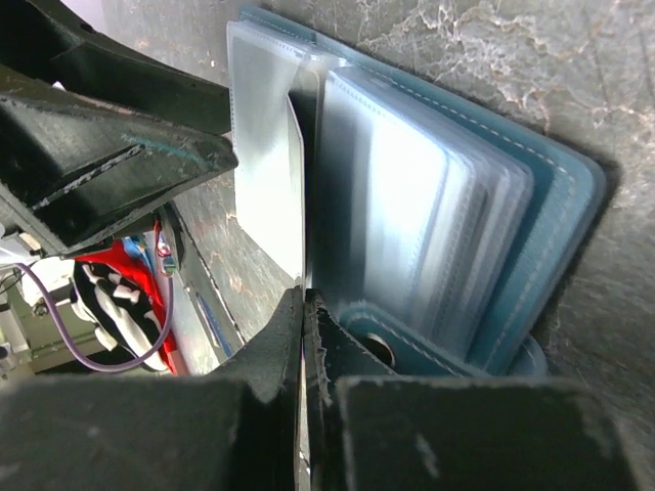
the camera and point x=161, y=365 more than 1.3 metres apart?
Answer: no
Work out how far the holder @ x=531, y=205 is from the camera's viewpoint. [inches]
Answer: 3.5 inches
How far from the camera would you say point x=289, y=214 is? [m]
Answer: 0.171 metres
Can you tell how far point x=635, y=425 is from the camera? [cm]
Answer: 8.6 centimetres
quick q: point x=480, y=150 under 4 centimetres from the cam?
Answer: no
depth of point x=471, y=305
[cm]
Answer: 10.1 centimetres
